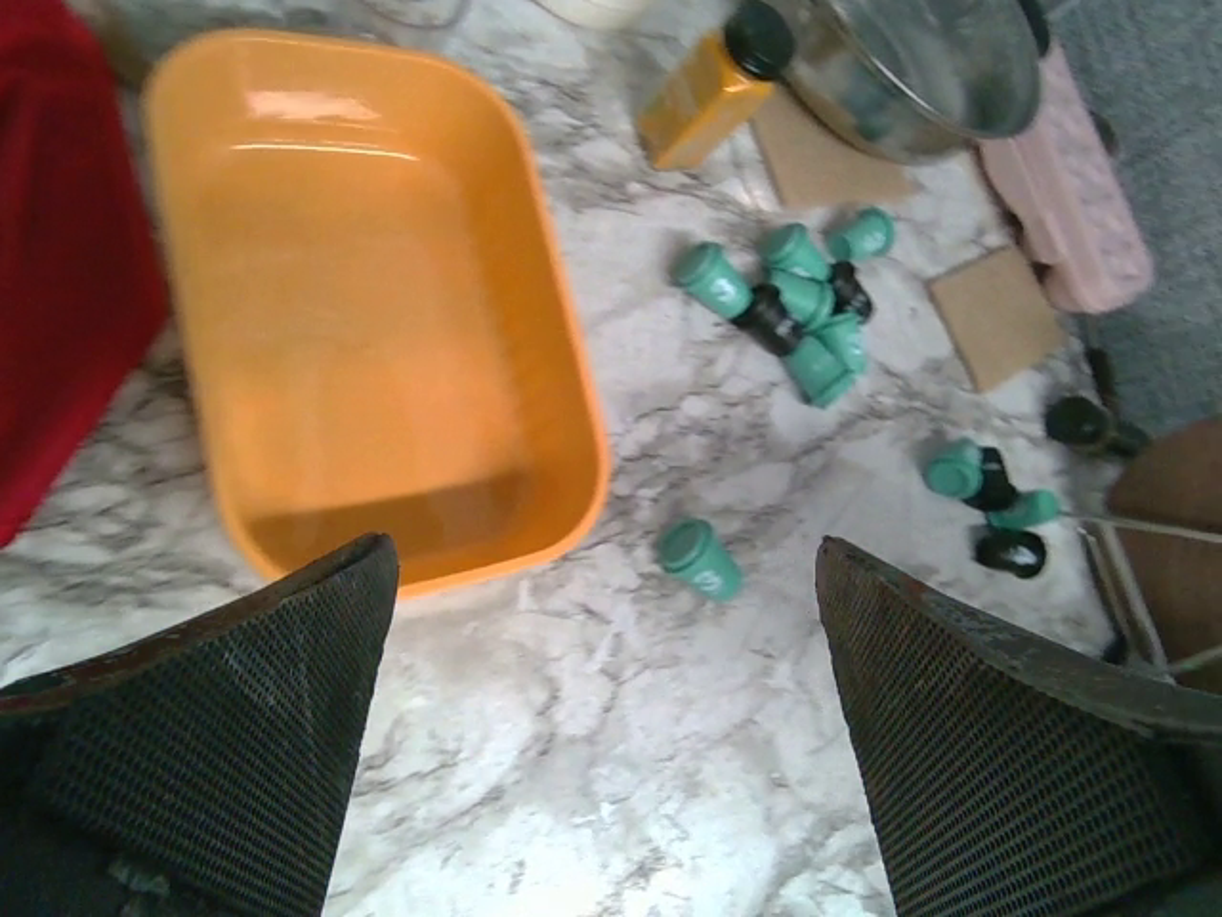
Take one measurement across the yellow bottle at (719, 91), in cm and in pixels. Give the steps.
Real size ≈ 4.9 cm
Edges: (685, 61), (748, 117)
Size in the image = sqrt((748 - 685)^2 + (117 - 61)^2) = 84 px
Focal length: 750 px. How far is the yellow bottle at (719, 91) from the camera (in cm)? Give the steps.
Depth = focal length * real size / size in the image = 750 * 4.9 / 84 = 43.8 cm
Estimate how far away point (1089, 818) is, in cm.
6.2
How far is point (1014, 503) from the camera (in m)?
0.555
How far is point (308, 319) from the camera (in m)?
0.353
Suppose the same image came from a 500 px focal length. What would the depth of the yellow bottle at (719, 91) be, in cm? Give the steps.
Depth = focal length * real size / size in the image = 500 * 4.9 / 84 = 29.2 cm
